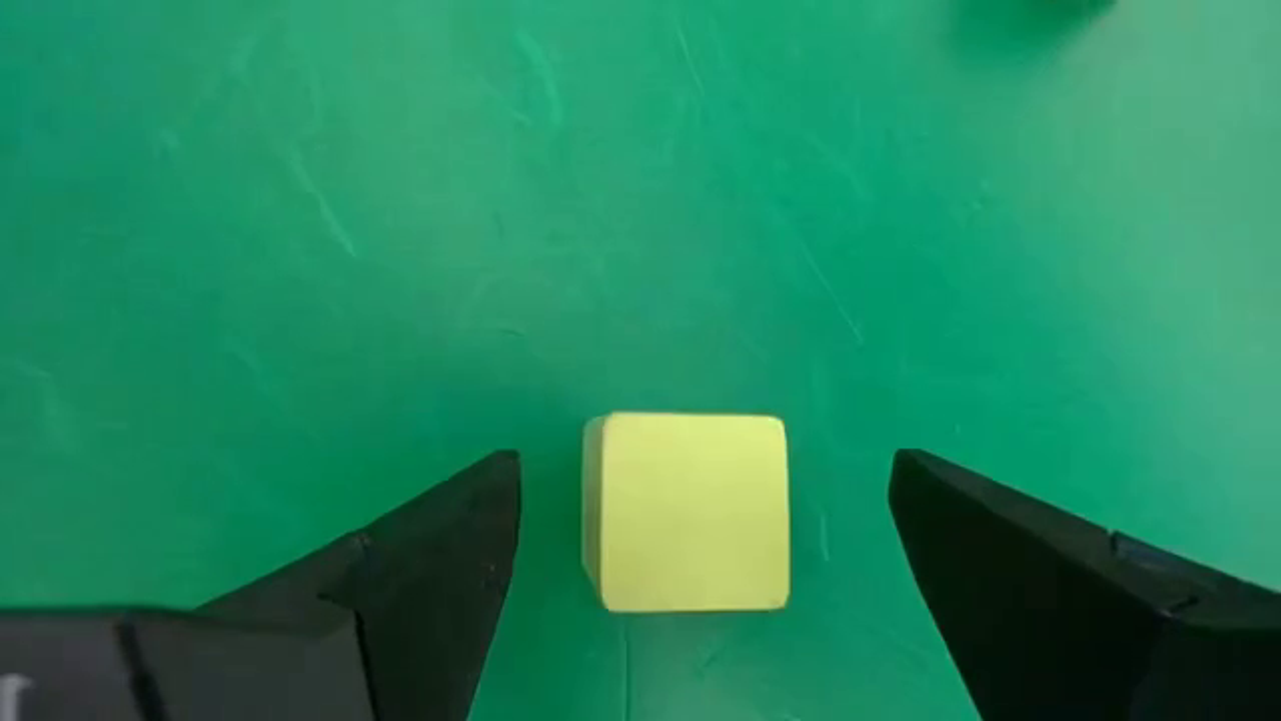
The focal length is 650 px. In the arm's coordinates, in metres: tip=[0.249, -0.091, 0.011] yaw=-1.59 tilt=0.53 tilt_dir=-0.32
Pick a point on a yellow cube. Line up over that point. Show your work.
Yellow cube: at (689, 509)
Where the gripper would land: (706, 473)
Offset right in the picture ≈ -0.006 m
Offset up in the picture ≈ -0.005 m
Picture right, in the arm's axes = (cos(yaw), sin(yaw)) = (cos(-1.59), sin(-1.59)) = (-0.019, -1.000)
Picture up, in the arm's axes = (-sin(yaw), cos(yaw)) = (1.000, -0.019)
Move = offset right × picture right + offset up × picture up = -0.006 × (-0.019, -1.000) + (-0.005) × (1.000, -0.019) = (-0.005, 0.006) m
New position = tip + move = (0.249, -0.091) + (-0.005, 0.006) = (0.244, -0.085) m
Length of the move = √((-0.005)² + 0.006²) = 0.008 m
Lined up before the move (within 0.02 m)? 0.008 < 0.02, so yes
